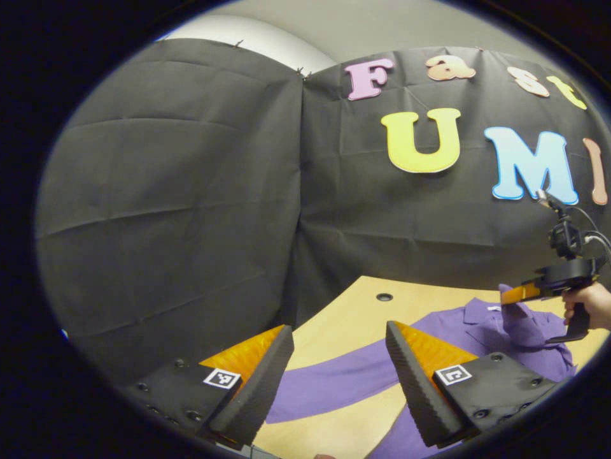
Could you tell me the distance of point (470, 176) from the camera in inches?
22.21

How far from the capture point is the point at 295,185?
48.04 inches

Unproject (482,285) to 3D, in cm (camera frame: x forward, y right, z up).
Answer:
(53.3, 66.7, -24.8)

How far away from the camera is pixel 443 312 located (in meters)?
0.426

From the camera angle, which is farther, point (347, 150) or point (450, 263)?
point (347, 150)

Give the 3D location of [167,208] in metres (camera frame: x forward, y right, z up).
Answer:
(0.660, -0.544, 0.093)

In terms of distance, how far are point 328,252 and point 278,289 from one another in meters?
0.376

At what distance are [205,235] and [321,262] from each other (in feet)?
2.107

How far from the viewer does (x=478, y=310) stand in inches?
14.55

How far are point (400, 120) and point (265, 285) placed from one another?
1.175 meters

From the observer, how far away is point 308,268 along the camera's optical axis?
1203 mm

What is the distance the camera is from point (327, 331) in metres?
0.454

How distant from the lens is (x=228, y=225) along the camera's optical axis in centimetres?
88.3

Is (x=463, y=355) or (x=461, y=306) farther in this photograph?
(x=461, y=306)

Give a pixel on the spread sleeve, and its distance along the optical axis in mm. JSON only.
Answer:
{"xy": [337, 377], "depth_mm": 290}

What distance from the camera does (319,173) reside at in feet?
3.645

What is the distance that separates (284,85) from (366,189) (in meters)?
1.043

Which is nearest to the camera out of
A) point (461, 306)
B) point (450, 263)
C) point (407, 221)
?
point (461, 306)
